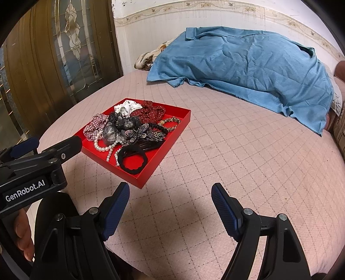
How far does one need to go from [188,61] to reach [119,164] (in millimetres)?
567

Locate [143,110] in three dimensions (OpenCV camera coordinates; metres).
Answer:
(-0.077, -0.109, 0.362)

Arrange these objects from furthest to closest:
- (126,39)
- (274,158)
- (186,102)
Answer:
(126,39) → (186,102) → (274,158)

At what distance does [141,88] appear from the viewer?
57.2 centimetres

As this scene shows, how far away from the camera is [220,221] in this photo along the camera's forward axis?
6.77 inches

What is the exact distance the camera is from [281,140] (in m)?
0.293

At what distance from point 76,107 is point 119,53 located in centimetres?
81.4

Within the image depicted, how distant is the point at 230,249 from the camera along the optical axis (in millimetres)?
137

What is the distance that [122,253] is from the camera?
5.74 inches

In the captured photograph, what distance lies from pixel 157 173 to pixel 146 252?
0.144 metres

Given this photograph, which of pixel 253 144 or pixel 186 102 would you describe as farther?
pixel 186 102

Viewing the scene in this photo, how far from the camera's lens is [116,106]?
364 millimetres

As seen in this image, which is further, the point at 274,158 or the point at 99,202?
the point at 274,158

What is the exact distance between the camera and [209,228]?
167mm

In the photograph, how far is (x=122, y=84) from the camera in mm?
652

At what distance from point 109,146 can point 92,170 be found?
0.070 meters

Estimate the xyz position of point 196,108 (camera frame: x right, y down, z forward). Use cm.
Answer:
(8.6, -13.1, 41.2)
